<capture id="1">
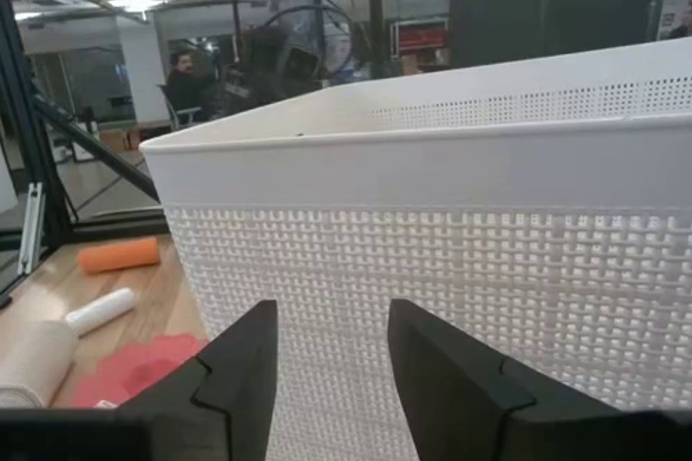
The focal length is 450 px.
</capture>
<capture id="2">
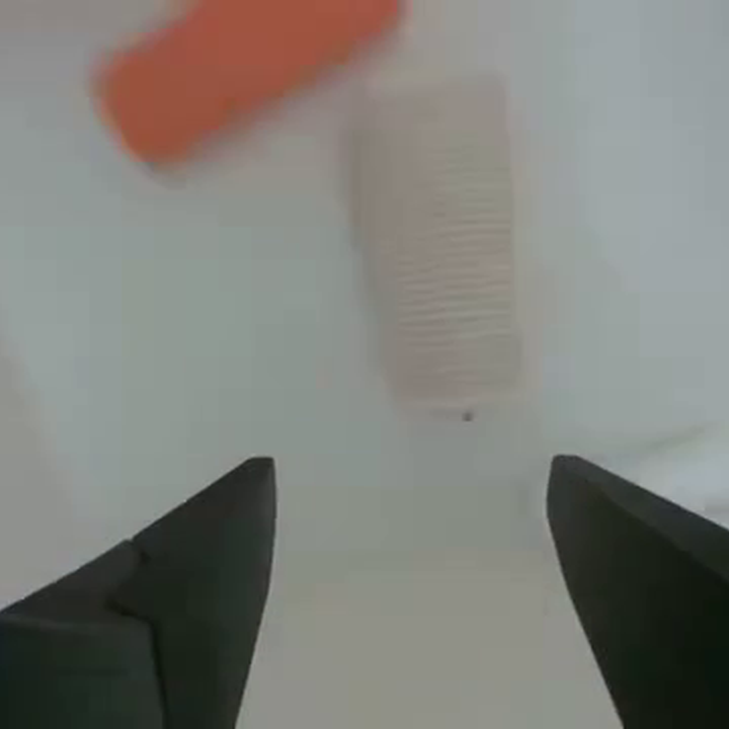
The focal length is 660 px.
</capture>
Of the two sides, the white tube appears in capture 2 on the right.
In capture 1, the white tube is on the left.
